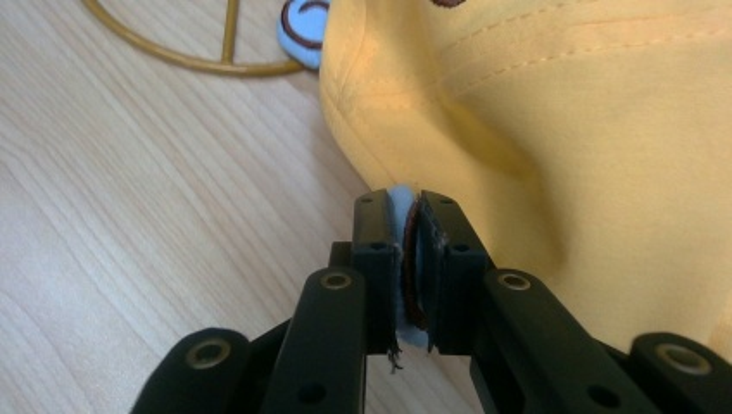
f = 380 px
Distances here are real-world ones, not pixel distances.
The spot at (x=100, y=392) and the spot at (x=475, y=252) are 5.0 inches apart.
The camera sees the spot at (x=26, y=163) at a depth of 5.5 inches.
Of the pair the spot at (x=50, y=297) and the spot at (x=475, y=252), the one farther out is the spot at (x=50, y=297).
